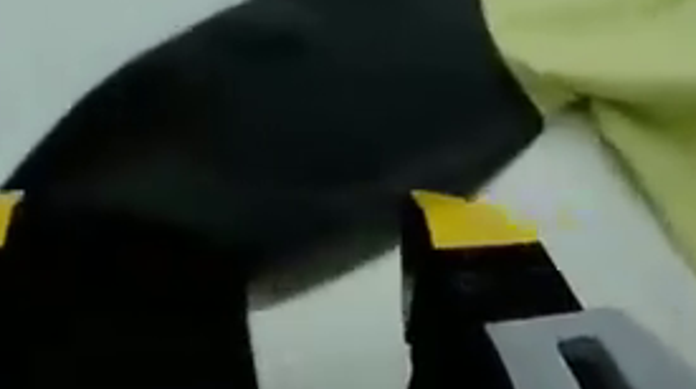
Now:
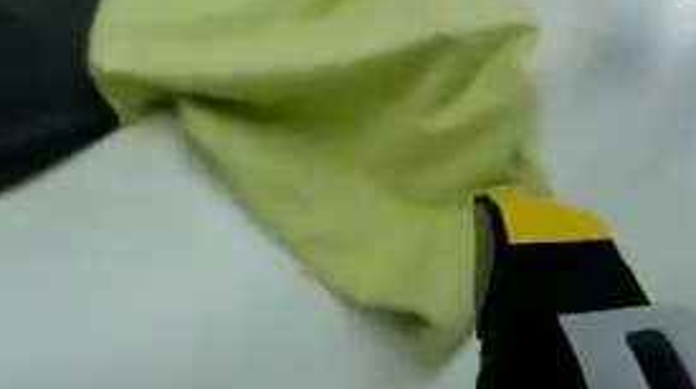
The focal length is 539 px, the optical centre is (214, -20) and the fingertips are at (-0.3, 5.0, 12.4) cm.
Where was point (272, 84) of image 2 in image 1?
[673, 92]
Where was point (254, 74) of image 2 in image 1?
[657, 80]
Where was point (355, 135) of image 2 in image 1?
out of view
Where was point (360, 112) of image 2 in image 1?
out of view
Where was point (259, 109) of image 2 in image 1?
[658, 117]
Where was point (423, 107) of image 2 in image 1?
out of view
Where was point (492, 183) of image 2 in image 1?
out of view
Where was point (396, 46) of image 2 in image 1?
out of view
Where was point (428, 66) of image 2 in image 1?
out of view
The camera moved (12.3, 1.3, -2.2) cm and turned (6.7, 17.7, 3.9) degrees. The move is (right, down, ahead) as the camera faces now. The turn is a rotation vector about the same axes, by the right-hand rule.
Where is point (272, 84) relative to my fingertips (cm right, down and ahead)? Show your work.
In image 1: (673, 92)
Lens distortion: too large to triangulate
Depth ≈ 23.8 cm
Right of the camera = (x - centre x) · depth / focal length = (272 - 214) · 23.8 / 539 = 2.6 cm
Down from the camera = (y - centre y) · depth / focal length = (84 - (-20)) · 23.8 / 539 = 4.6 cm
From the fingertips = (right, down, depth) - fingertips = (2.6, 4.6, 23.8) - (-0.3, 5.0, 12.4) = (2.9, -0.4, 11.4) cm
Between the fingers? no
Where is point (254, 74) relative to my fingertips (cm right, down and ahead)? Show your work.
In image 1: (657, 80)
Lens distortion: too large to triangulate
Depth ≈ 24.2 cm
Right of the camera = (x - centre x) · depth / focal length = (254 - 214) · 24.2 / 539 = 1.8 cm
Down from the camera = (y - centre y) · depth / focal length = (74 - (-20)) · 24.2 / 539 = 4.2 cm
From the fingertips = (right, down, depth) - fingertips = (1.8, 4.2, 24.2) - (-0.3, 5.0, 12.4) = (2.1, -0.8, 11.8) cm
Between the fingers? no
